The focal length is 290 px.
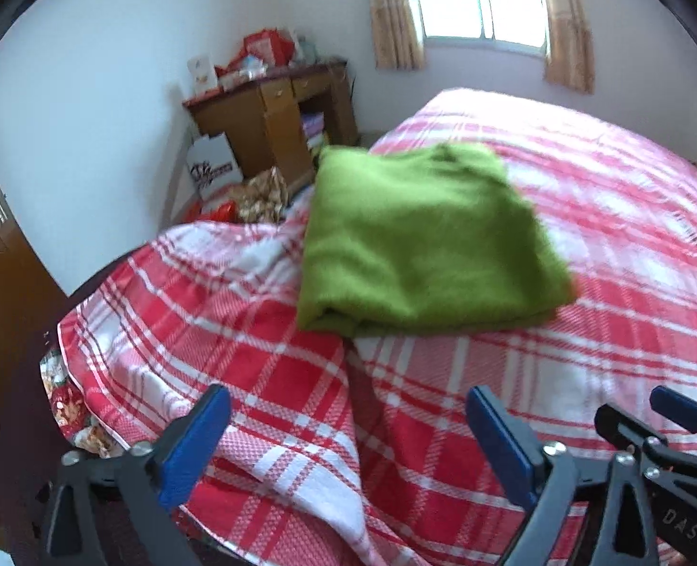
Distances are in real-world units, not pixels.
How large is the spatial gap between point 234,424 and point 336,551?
9.7cm

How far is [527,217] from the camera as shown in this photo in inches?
7.36

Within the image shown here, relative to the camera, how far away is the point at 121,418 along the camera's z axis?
0.16 meters

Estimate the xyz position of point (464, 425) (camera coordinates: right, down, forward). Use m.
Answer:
(0.073, 0.088, 0.157)

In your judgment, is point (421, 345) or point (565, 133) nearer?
point (421, 345)

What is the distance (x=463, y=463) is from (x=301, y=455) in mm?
99

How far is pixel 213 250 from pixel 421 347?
245mm

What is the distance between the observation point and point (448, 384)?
17.5cm

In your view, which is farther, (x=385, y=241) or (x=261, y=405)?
(x=385, y=241)

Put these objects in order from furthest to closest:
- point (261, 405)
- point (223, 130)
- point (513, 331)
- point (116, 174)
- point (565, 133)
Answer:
point (223, 130), point (116, 174), point (565, 133), point (513, 331), point (261, 405)

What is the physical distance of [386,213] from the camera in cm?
21.5

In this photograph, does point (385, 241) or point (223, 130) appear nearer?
point (385, 241)

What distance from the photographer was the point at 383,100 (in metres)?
2.00

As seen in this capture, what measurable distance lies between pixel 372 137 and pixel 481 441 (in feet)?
8.30

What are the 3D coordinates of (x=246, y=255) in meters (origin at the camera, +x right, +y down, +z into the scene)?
(-0.091, -0.026, 0.250)

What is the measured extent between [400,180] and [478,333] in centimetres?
16.3

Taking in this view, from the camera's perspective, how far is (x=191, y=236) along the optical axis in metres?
0.34

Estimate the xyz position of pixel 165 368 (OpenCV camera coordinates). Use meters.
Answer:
(-0.153, 0.069, 0.201)

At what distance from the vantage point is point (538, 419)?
0.14m

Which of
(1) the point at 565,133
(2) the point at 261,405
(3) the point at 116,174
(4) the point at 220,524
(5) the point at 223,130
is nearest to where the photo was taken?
(4) the point at 220,524

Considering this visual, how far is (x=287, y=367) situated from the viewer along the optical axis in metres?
0.18

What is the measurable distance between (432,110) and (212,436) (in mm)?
916

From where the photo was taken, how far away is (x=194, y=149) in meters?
1.43
